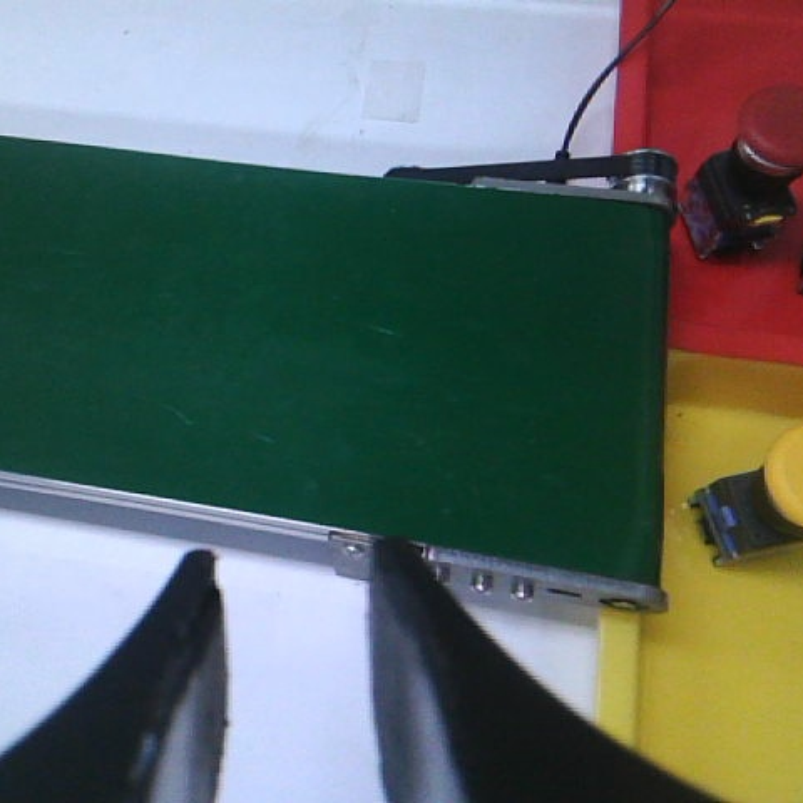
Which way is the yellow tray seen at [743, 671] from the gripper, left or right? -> right
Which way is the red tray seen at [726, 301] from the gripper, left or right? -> right
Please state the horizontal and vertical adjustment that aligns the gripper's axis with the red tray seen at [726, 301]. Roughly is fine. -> right: 0.20m, down: 0.03m
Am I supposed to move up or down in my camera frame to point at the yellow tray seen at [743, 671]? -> down
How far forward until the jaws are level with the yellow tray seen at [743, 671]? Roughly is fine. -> 0.17m
